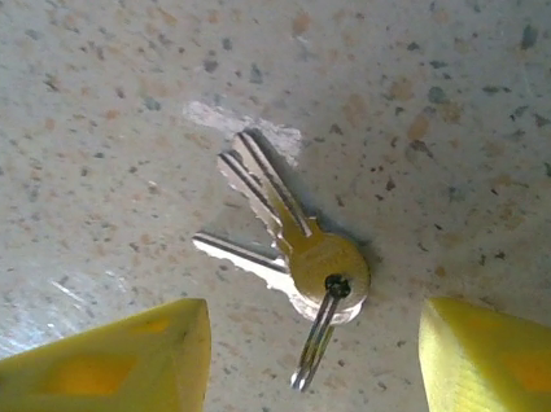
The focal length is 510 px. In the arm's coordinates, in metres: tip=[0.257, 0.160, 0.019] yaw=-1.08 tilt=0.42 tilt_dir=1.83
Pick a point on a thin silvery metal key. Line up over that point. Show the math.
Thin silvery metal key: at (318, 268)
Where the gripper would land: (330, 295)
Error right in the image ≈ -0.003 m
Error up in the image ≈ 0.005 m
Image right, in the arm's axes = (cos(yaw), sin(yaw)) = (cos(-1.08), sin(-1.08)) = (0.471, -0.882)
Image up, in the arm's axes = (-sin(yaw), cos(yaw)) = (0.882, 0.471)
Move = error right × image right + error up × image up = -0.003 × (0.471, -0.882) + 0.005 × (0.882, 0.471) = (0.003, 0.005) m
Goal = tip + move = (0.257, 0.160) + (0.003, 0.005) = (0.260, 0.165) m
Length of the move = √(0.003² + 0.005²) = 0.006 m
Lined up already (within 0.02 m)? 0.006 < 0.02, so yes
